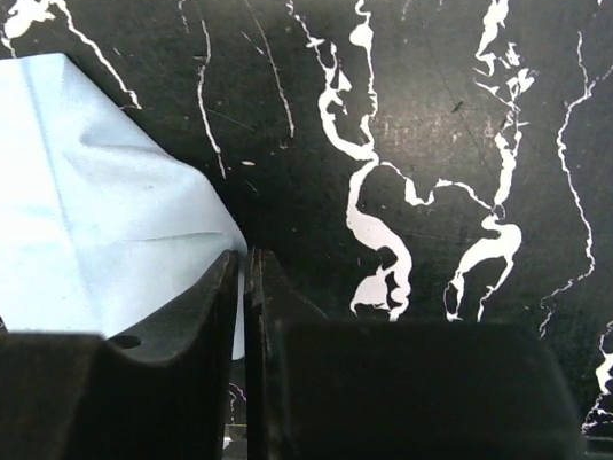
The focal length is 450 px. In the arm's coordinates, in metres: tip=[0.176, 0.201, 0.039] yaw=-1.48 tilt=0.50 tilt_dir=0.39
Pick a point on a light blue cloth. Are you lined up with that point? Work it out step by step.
Light blue cloth: pixel (60, 192)
Where the gripper would land: (254, 223)
Gap right in the image ≈ -0.077 m
Gap up in the image ≈ 0.009 m
Image right, in the arm's axes = (cos(yaw), sin(yaw)) = (cos(-1.48), sin(-1.48)) = (0.091, -0.996)
Image up, in the arm's axes = (-sin(yaw), cos(yaw)) = (0.996, 0.091)
Move = gap right · image right + gap up · image up = -0.077 · (0.091, -0.996) + 0.009 · (0.996, 0.091) = (0.002, 0.078) m
Goal = tip + move = (0.176, 0.201) + (0.002, 0.078) = (0.178, 0.279) m
Distance to move = √(0.002² + 0.078²) = 0.078 m
Lined up (within 0.02 m)? 0.078 ≥ 0.02, so no
